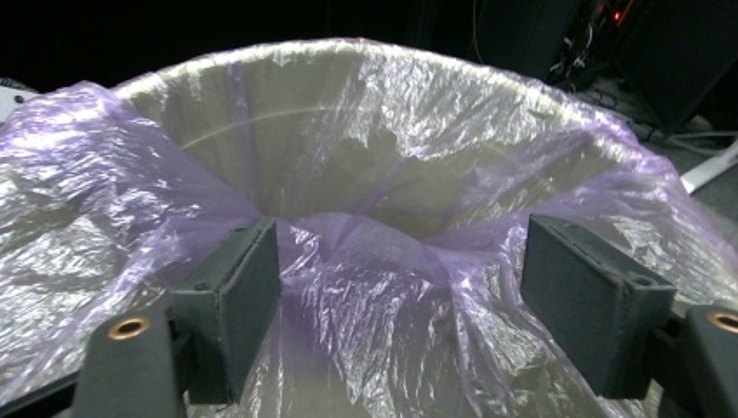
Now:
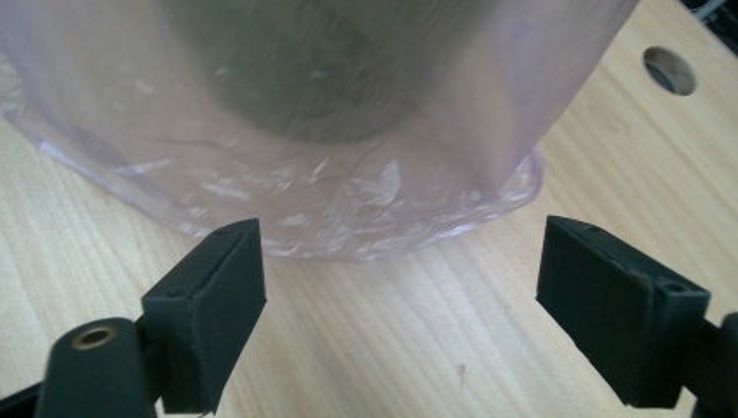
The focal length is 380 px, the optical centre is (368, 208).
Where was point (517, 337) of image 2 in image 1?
out of view
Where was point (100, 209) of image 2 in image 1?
out of view
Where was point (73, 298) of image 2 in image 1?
out of view
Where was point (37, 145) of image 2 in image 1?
out of view
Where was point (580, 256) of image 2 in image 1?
on the gripper
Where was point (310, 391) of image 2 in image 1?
out of view
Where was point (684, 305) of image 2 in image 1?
on the gripper
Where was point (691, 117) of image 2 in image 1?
out of view
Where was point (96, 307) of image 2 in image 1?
out of view
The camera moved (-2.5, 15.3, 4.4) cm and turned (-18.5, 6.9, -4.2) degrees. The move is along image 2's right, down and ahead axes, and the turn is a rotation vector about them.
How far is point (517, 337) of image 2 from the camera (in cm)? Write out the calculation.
In image 1: out of view, so can't triangulate
Depth by eye ≈ 19.3 cm
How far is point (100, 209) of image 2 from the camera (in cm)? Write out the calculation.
In image 1: out of view, so can't triangulate
Depth by eye ≈ 17.1 cm
